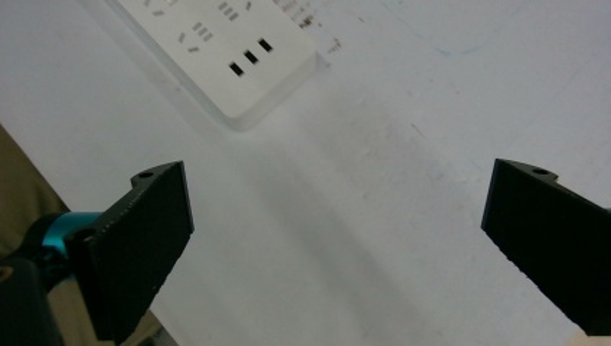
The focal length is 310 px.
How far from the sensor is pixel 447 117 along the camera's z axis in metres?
0.250

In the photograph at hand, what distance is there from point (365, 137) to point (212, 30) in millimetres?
140

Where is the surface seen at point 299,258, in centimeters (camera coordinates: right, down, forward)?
(-0.4, 6.3, 22.9)

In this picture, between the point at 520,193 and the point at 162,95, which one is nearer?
the point at 520,193

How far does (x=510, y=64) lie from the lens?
10.22 inches

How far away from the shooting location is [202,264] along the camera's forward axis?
22.7 centimetres

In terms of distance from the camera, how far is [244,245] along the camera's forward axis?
230 millimetres

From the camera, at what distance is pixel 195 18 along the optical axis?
0.766 ft

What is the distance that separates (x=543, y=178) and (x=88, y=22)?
1.090 ft

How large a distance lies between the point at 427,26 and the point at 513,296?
0.223m

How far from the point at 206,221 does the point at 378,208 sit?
129 millimetres

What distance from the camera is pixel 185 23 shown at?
0.763ft

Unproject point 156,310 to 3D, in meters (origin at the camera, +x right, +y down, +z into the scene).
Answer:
(-0.106, 0.098, 0.221)

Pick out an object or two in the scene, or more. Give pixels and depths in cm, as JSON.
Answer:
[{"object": "strip", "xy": [218, 49], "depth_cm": 22.9}]

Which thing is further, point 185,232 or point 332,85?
point 332,85

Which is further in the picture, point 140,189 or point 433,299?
point 433,299

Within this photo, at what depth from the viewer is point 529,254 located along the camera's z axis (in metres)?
0.082

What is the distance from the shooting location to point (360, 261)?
22.9 centimetres
